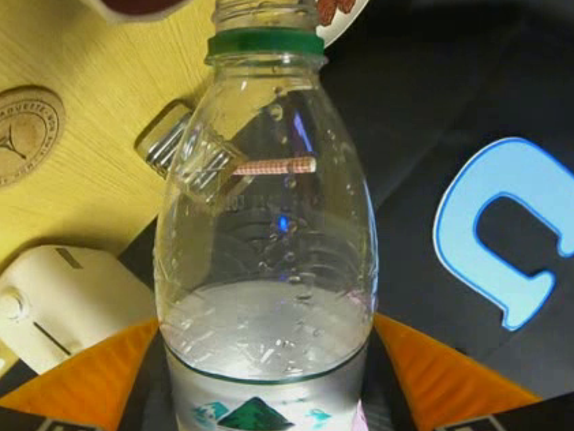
Q: Estimate the camera's range to the surface at (225, 44). Report lengths in millimetres. Just the number.
A: 102
Q: How far is the surface at (213, 172) away from the surface at (242, 374)? Report lengths in millimetres. Just the number.
A: 59
Q: How far back from the lens is the surface at (242, 374)? Report lengths in millimetres. Just the number.
A: 107
Q: farther from camera: the surface at (476, 8) than the surface at (213, 172)? (Y/N)
A: Y
Q: For this image, determine the depth of the surface at (385, 269). Report lengths in millimetres. Just the number.
A: 668
